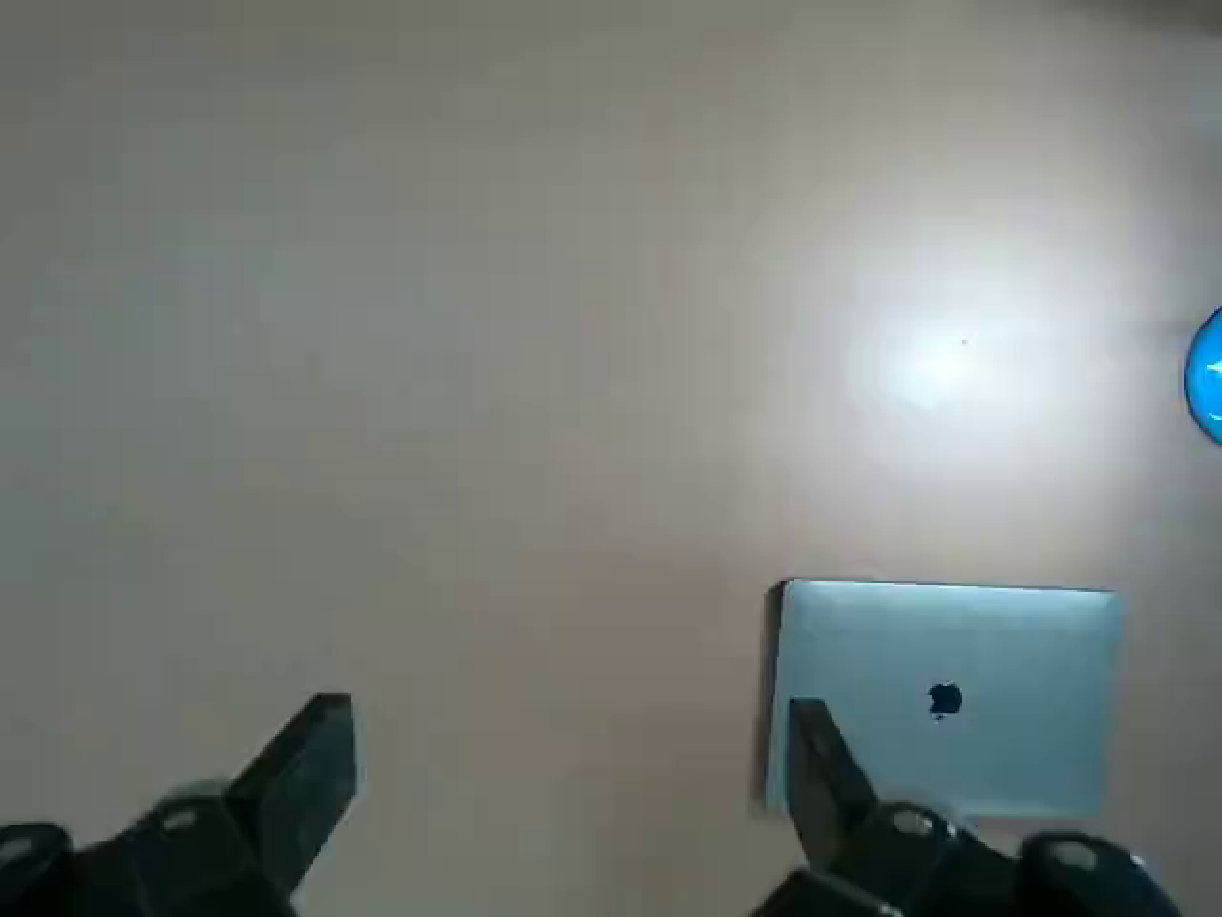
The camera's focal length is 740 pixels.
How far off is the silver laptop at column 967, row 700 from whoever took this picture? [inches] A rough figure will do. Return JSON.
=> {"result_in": 25}
